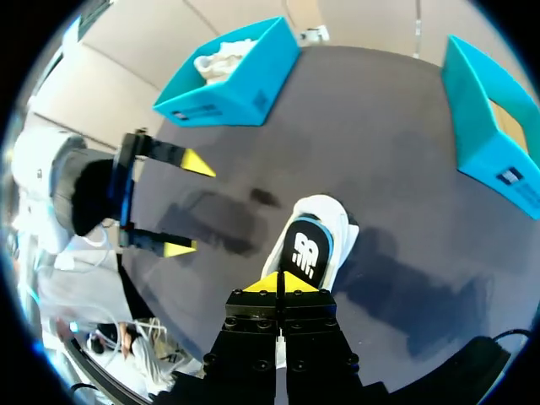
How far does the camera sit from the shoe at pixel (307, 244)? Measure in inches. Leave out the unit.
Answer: 7.5
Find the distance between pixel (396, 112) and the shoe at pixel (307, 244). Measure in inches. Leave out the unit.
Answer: 11.9
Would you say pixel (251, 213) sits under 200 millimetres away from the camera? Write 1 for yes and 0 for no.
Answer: 0
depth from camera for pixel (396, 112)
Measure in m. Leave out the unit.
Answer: 0.253
